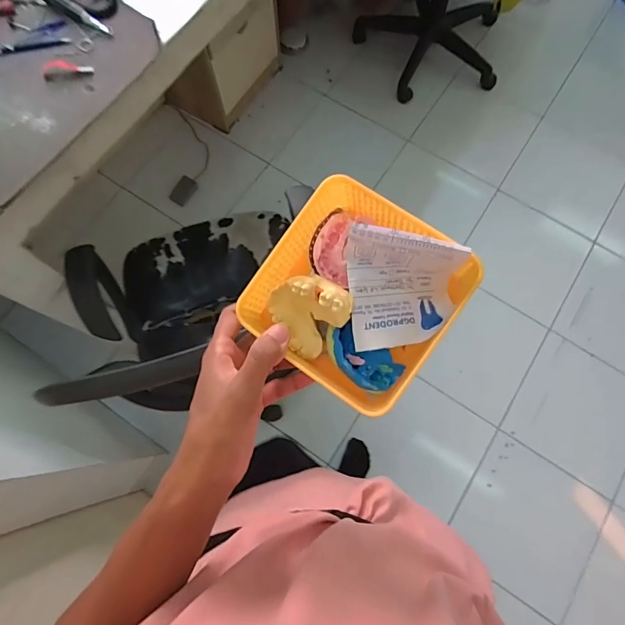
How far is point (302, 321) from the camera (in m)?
0.287
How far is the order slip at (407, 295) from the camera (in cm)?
29.1
